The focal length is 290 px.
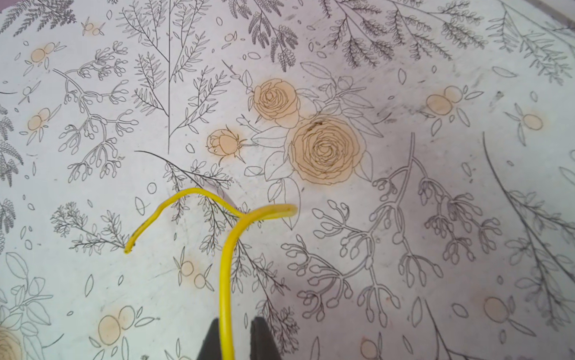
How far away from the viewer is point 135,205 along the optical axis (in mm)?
152

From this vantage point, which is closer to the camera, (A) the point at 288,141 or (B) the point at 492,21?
(A) the point at 288,141

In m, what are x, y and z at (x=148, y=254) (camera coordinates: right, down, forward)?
(-0.073, 0.037, 0.143)

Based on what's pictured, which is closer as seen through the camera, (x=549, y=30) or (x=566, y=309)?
(x=566, y=309)

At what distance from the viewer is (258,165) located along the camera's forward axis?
0.16m

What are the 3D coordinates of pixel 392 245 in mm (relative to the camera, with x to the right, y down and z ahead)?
(47, 28, 148)

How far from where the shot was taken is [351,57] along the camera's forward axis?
0.598 feet

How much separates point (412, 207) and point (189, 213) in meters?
0.11

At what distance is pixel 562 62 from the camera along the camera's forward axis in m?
0.18

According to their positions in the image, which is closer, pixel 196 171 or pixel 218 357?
pixel 218 357

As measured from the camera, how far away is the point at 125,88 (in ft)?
0.58

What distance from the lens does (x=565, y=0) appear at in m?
0.17

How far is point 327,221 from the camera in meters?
0.15

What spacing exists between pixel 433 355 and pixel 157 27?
0.774 ft

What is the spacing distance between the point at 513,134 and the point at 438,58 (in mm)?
53

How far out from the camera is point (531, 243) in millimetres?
149

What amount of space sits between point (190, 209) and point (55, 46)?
6.59 inches
